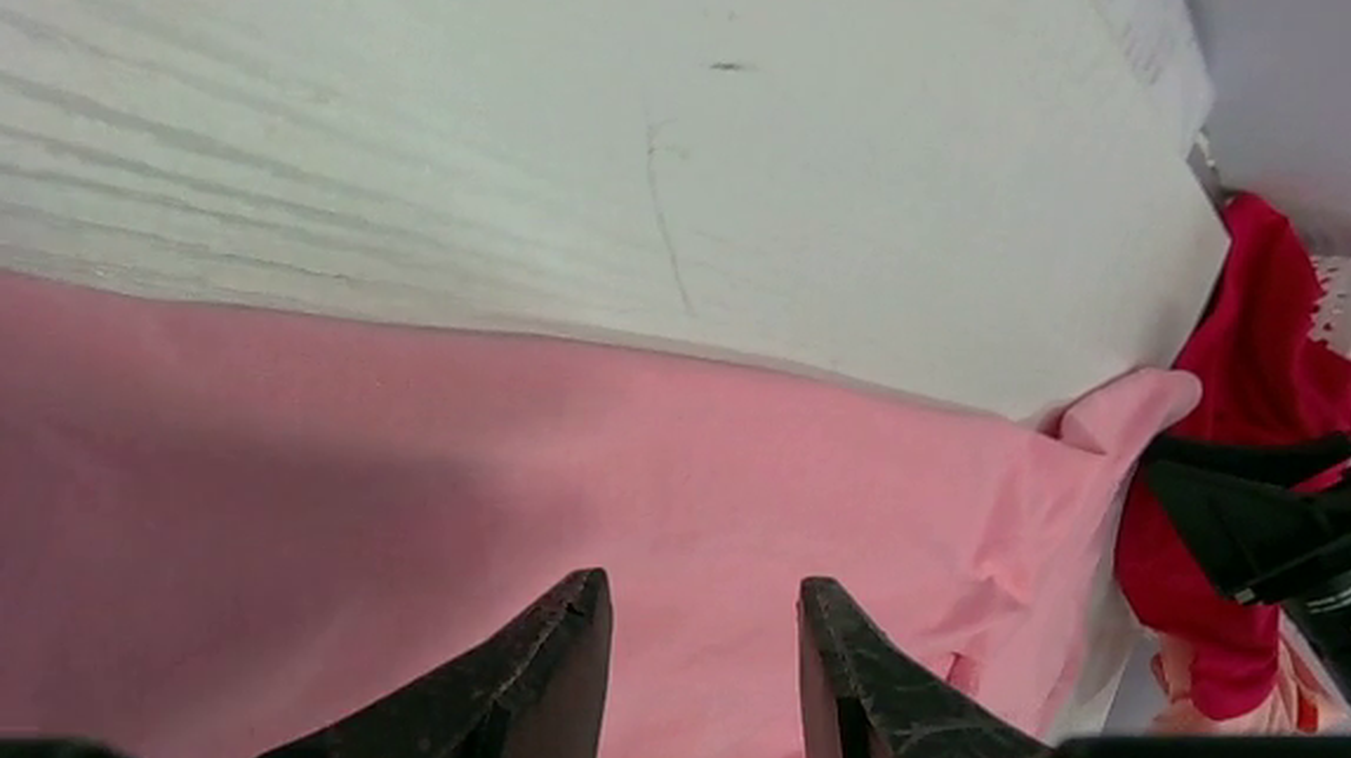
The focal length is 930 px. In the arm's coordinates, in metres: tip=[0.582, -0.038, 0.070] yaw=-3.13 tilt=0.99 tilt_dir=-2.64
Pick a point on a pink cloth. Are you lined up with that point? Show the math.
Pink cloth: at (269, 516)
Going straight down, the gripper lands at: (526, 519)
Error right in the image ≈ -0.046 m
Error up in the image ≈ 0.021 m
Image right, in the arm's axes = (cos(yaw), sin(yaw)) = (cos(-3.13), sin(-3.13)) = (-1.000, -0.012)
Image up, in the arm's axes = (-sin(yaw), cos(yaw)) = (0.012, -1.000)
Move = error right * image right + error up * image up = -0.046 * (-1.000, -0.012) + 0.021 * (0.012, -1.000) = (0.046, -0.020) m
New position = tip + move = (0.582, -0.038) + (0.046, -0.020) = (0.628, -0.058) m
Distance to move = sqrt(0.046^2 + (-0.020)^2) = 0.050 m
Lined up (within 0.02 m)? 0.050 >= 0.02, so no
